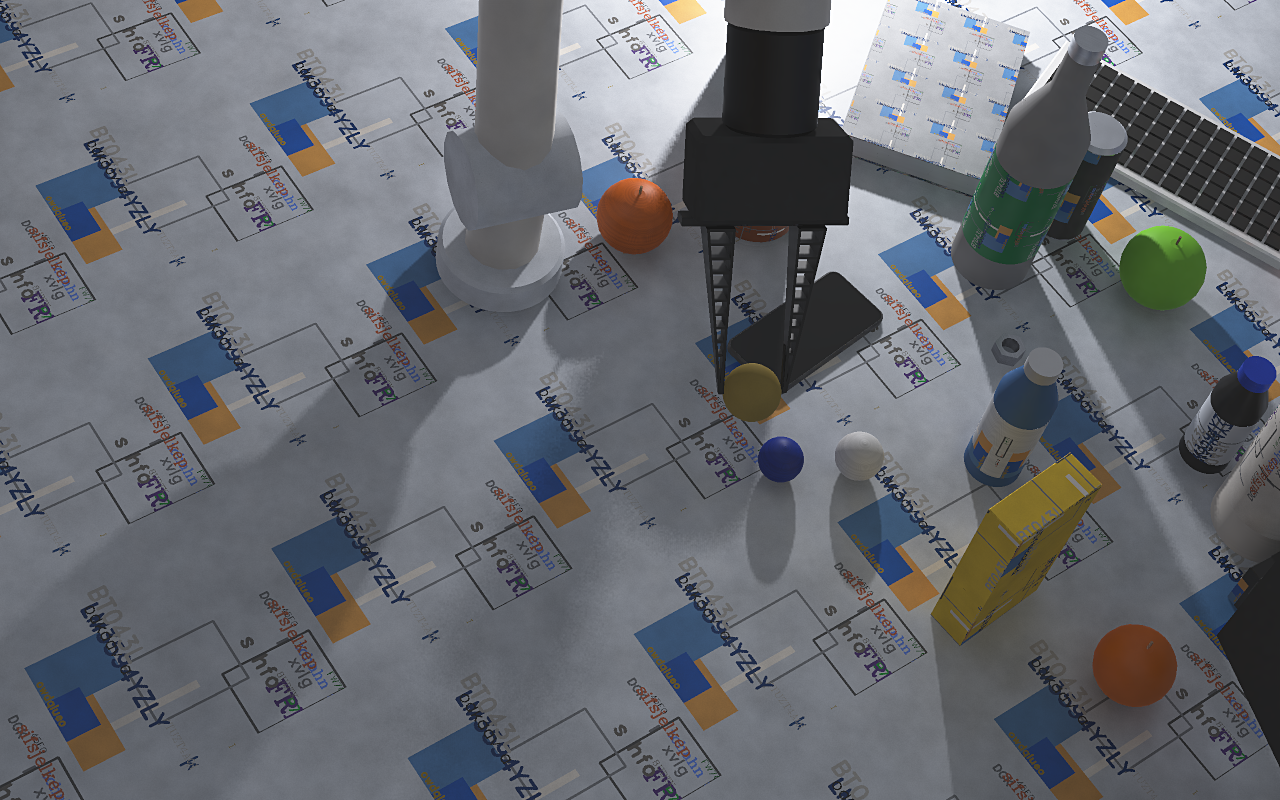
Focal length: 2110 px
(1) The nut at pixel (1010, 343) is how far from the camera?
Solution: 6.4 feet
(2) What's the camera's distance to the book at pixel (935, 92)?
Solution: 6.8 feet
(3) From where this photo was taken, how far away is the ball at pixel (859, 456)?
Solution: 5.9 feet
(4) How much distance separates the camera from the phone at pixel (822, 331)?
Solution: 6.3 feet
